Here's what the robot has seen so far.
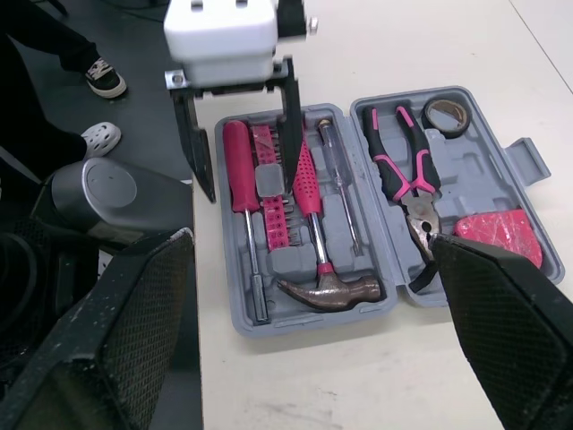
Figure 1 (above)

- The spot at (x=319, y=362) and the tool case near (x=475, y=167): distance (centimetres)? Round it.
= 22
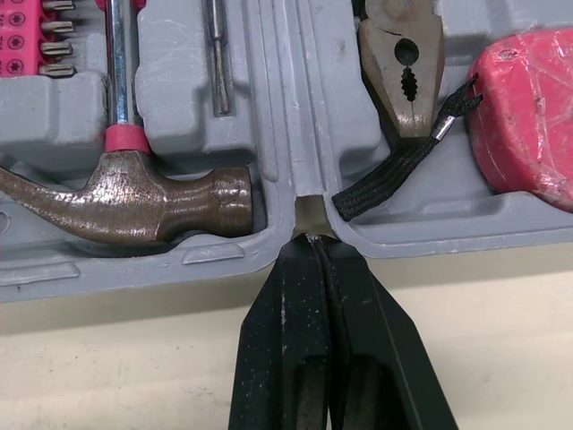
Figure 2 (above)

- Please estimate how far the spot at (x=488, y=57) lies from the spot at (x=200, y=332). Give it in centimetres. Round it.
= 13
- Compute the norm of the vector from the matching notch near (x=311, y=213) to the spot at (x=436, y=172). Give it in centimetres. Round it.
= 4
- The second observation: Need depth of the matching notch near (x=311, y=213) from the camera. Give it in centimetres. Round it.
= 11
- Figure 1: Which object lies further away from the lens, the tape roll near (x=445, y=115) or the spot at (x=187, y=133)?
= tape roll near (x=445, y=115)
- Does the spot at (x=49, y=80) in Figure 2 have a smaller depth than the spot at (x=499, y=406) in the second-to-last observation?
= no
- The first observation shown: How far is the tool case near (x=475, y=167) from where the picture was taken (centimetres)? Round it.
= 31
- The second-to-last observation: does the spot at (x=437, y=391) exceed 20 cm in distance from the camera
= yes
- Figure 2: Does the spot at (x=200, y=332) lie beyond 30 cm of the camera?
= no
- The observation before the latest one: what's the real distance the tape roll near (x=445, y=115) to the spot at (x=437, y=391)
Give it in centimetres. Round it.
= 24
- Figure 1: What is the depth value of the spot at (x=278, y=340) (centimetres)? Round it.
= 26
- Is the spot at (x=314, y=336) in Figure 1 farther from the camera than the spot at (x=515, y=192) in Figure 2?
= yes
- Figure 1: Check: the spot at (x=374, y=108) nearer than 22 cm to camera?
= no
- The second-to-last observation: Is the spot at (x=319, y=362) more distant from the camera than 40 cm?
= no
